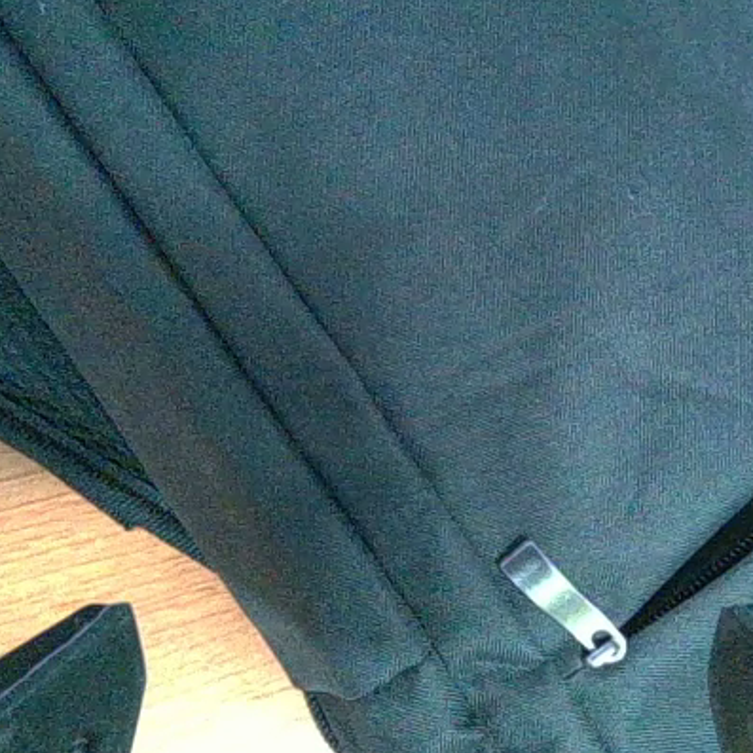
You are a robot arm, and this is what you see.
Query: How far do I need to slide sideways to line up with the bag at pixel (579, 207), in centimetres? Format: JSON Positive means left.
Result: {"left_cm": -3.1}
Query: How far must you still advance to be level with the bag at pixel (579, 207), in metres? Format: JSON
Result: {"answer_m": 0.079}
